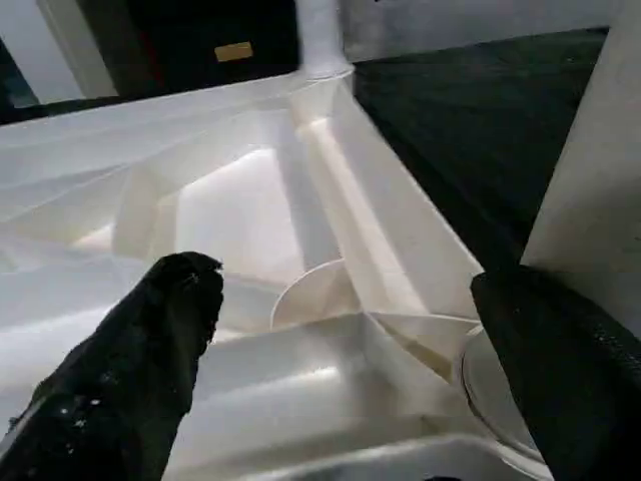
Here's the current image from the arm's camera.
Can you tell how far the point at (536, 374) is from the camera? (in m)
=> roughly 0.07 m
Identify the one closer to the camera: the point at (539, 363) or the point at (540, 178).
=> the point at (539, 363)
The point at (555, 380): less than 0.2 m from camera? Answer yes or no.
=> yes
If you measured from the camera, would the point at (59, 423) or the point at (432, 189) be closer?
=> the point at (59, 423)
What's the distance to the point at (129, 17) from the camera position? (in m)
=> roughly 0.68 m
how far is it the point at (540, 178) to the point at (129, 17)
(in m)
=> roughly 0.71 m
